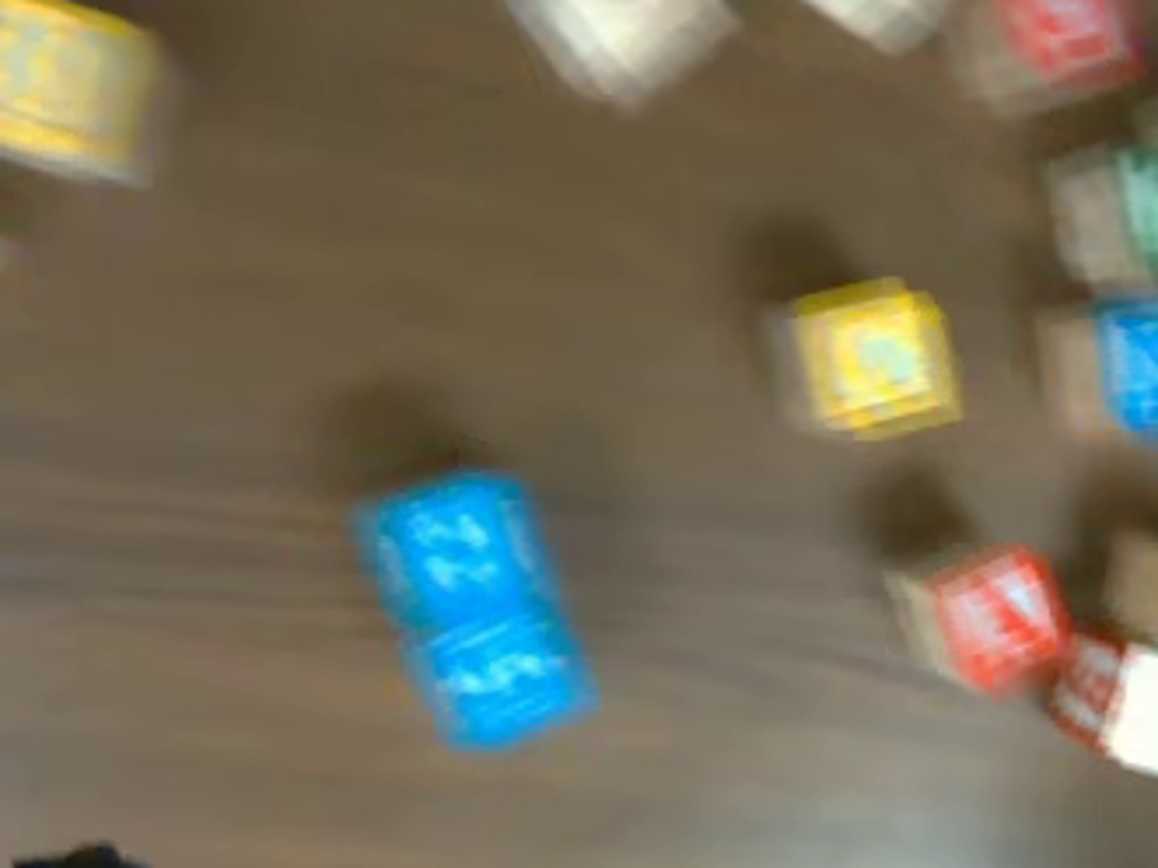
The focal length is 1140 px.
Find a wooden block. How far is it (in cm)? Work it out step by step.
Pixel: (974, 593)
Edge pixels: (958, 550), (1010, 688)
Apparent span = √((1010 - 958)² + (688 - 550)²) = 147 px
Real span ≈ 3.9 cm
Distance from the camera = focal length × real span / apparent span = 1140 × 3.9 / 147 = 30.2 cm
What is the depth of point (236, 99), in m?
0.27
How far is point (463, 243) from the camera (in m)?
0.29
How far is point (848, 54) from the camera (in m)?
0.31
